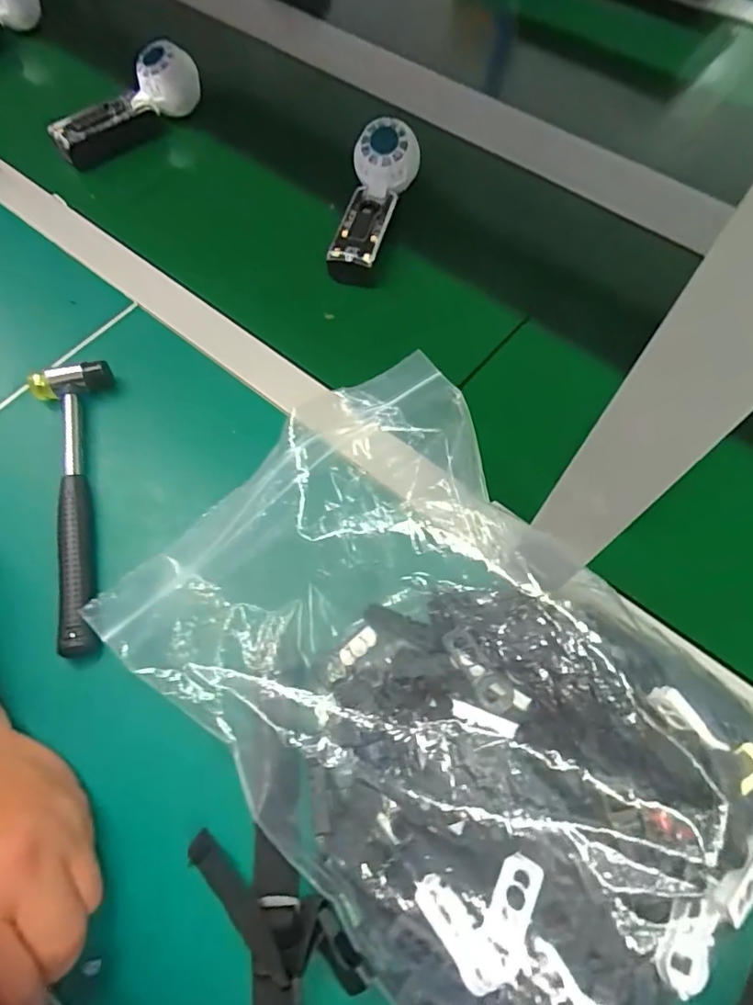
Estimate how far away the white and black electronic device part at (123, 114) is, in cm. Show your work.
Opposite edges: (68, 161), (193, 60)
Real span ≈ 17.5 cm
Span in pixels = √((193 - 68)² + (161 - 60)²) = 161 px
Focal length ≈ 530 px
Distance from the camera = focal length × real span / span in pixels = 530 × 17.5 / 161 = 57.6 cm
